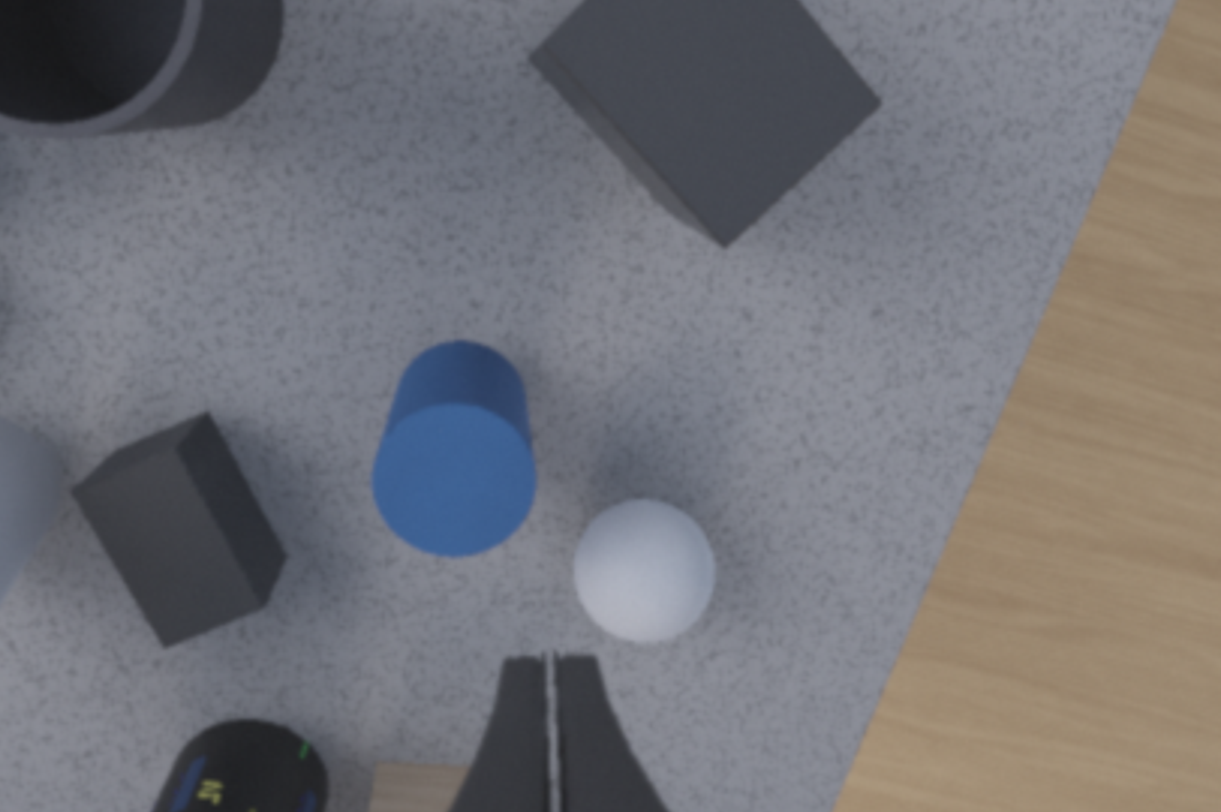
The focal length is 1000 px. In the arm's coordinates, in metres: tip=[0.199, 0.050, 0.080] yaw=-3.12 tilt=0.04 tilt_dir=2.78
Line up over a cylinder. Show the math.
Cylinder: pixel (455, 452)
Going straight down, the gripper lands at: (524, 440)
Offset right in the picture ≈ -0.017 m
Offset up in the picture ≈ -0.003 m
Picture right, in the arm's axes = (cos(yaw), sin(yaw)) = (cos(-3.12), sin(-3.12)) = (-1.000, -0.022)
Picture up, in the arm's axes = (-sin(yaw), cos(yaw)) = (0.022, -1.000)
Move = offset right * picture right + offset up * picture up = -0.017 * (-1.000, -0.022) + (-0.003) * (0.022, -1.000) = (0.017, 0.003) m
Goal = tip + move = (0.199, 0.050) + (0.017, 0.003) = (0.216, 0.053) m
Length of the move = sqrt(0.017^2 + 0.003^2) = 0.017 m
Lined up to begin with (within 0.02 m)? 0.017 < 0.02, so yes
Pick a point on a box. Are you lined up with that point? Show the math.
Box: pixel (705, 73)
Going straight down, the gripper lands at: (524, 440)
Offset right in the picture ≈ 0.042 m
Offset up in the picture ≈ 0.085 m
Picture right, in the arm's axes = (cos(yaw), sin(yaw)) = (cos(-3.12), sin(-3.12)) = (-1.000, -0.022)
Picture up, in the arm's axes = (-sin(yaw), cos(yaw)) = (0.022, -1.000)
Move = offset right * picture right + offset up * picture up = 0.042 * (-1.000, -0.022) + 0.085 * (0.022, -1.000) = (-0.040, -0.086) m
Goal = tip + move = (0.199, 0.050) + (-0.040, -0.086) = (0.159, -0.036) m
Length of the move = sqrt((-0.040)^2 + (-0.086)^2) = 0.095 m
Lined up (within 0.02 m)? 0.095 >= 0.02, so no
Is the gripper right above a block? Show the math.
Block: pixel (184, 530)
Going straight down, the gripper lands at: (524, 440)
Offset right in the picture ≈ -0.096 m
Offset up in the picture ≈ -0.033 m
Picture right, in the arm's axes = (cos(yaw), sin(yaw)) = (cos(-3.12), sin(-3.12)) = (-1.000, -0.022)
Picture up, in the arm's axes = (-sin(yaw), cos(yaw)) = (0.022, -1.000)
Move = offset right * picture right + offset up * picture up = -0.096 * (-1.000, -0.022) + (-0.033) * (0.022, -1.000) = (0.095, 0.035) m
Goal = tip + move = (0.199, 0.050) + (0.095, 0.035) = (0.294, 0.085) m
Length of the move = sqrt(0.095^2 + 0.035^2) = 0.101 m
Lined up (within 0.02 m)? 0.101 >= 0.02, so no
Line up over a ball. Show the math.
Ball: pixel (645, 569)
Going straight down, the gripper lands at: (524, 440)
Offset right in the picture ≈ 0.033 m
Offset up in the picture ≈ -0.050 m
Picture right, in the arm's axes = (cos(yaw), sin(yaw)) = (cos(-3.12), sin(-3.12)) = (-1.000, -0.022)
Picture up, in the arm's axes = (-sin(yaw), cos(yaw)) = (0.022, -1.000)
Move = offset right * picture right + offset up * picture up = 0.033 * (-1.000, -0.022) + (-0.050) * (0.022, -1.000) = (-0.034, 0.049) m
Goal = tip + move = (0.199, 0.050) + (-0.034, 0.049) = (0.165, 0.099) m
Length of the move = sqrt((-0.034)^2 + 0.049^2) = 0.060 m
Lined up to begin with (within 0.02 m)? 0.060 >= 0.02, so no
